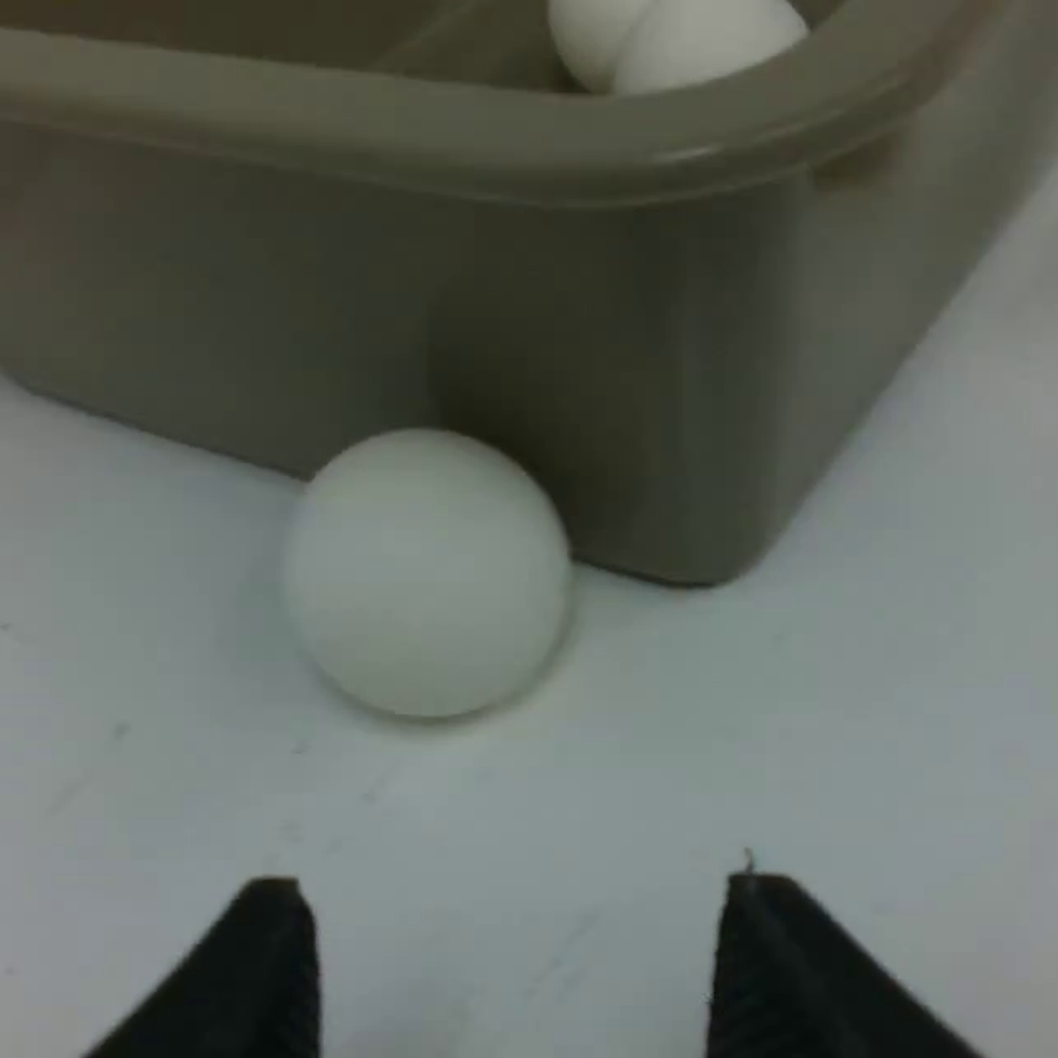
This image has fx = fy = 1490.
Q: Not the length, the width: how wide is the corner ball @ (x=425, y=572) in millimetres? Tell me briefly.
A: The corner ball @ (x=425, y=572) has a width of 38 mm.
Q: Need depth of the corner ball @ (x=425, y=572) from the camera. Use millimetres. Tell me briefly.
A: Looking through the camera, the corner ball @ (x=425, y=572) is about 191 mm away.
